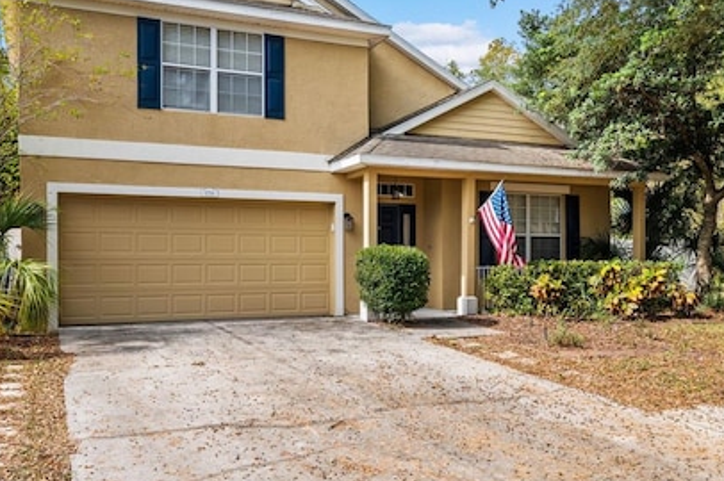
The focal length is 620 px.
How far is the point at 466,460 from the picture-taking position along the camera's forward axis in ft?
14.9

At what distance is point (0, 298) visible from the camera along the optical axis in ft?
24.7

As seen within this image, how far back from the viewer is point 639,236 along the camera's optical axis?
46.2 ft

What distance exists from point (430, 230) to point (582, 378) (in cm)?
632

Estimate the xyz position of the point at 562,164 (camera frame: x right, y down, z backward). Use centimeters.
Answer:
(403, -153, -1291)

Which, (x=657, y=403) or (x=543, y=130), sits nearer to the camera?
(x=657, y=403)

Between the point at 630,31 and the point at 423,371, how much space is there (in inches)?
274

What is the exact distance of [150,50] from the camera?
35.0 feet

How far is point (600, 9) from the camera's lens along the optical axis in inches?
402

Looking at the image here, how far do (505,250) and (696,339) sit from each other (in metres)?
3.22

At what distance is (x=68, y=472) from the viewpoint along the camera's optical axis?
402cm

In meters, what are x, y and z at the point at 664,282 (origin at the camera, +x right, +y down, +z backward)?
(5.69, 0.80, -12.20)

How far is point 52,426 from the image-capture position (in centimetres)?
496

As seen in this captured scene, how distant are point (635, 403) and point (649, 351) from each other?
2.88 meters

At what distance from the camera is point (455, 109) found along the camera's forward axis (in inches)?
527

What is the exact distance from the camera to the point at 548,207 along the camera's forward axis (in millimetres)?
14110

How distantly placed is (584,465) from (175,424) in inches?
126

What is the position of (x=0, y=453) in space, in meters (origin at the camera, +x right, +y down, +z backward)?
(-2.61, 1.54, -4.32)

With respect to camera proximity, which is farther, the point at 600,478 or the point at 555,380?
the point at 555,380

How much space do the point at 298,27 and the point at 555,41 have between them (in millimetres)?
5748

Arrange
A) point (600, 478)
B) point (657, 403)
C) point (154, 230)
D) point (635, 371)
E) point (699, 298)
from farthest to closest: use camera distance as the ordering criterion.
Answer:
1. point (699, 298)
2. point (154, 230)
3. point (635, 371)
4. point (657, 403)
5. point (600, 478)

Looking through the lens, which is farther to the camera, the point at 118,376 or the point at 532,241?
the point at 532,241

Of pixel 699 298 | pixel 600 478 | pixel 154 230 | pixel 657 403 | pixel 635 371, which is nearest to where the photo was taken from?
pixel 600 478
